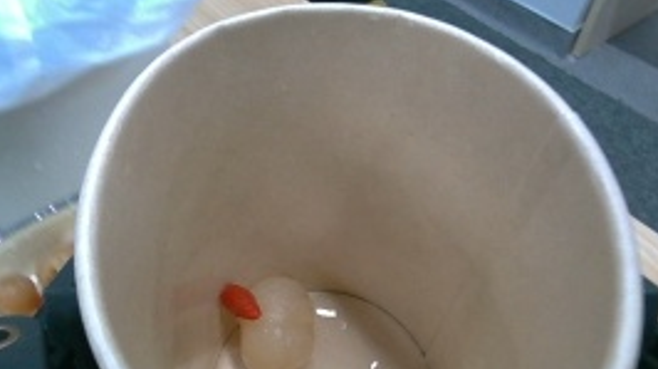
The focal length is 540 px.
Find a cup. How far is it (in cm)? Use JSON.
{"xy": [337, 152], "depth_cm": 12.6}
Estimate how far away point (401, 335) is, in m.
0.163
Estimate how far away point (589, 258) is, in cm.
7.7
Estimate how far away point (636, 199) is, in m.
1.176
